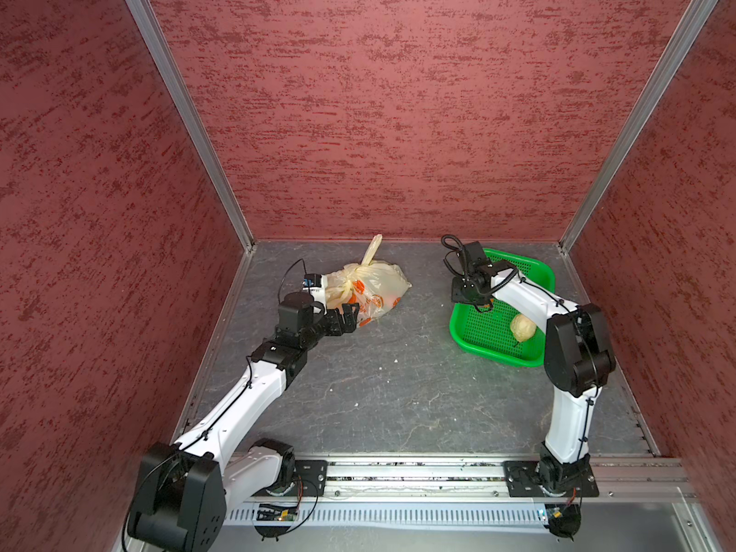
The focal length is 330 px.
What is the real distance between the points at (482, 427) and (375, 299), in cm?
43.9
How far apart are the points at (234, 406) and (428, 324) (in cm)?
63.6
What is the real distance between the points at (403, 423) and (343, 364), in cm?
22.8
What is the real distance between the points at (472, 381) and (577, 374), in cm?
41.3
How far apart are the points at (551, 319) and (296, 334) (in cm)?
44.8
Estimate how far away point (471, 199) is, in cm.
112.3
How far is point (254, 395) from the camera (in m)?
0.51
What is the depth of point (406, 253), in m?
1.21
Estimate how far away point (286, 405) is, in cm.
86.0
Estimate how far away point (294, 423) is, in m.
0.83
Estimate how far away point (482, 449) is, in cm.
79.9
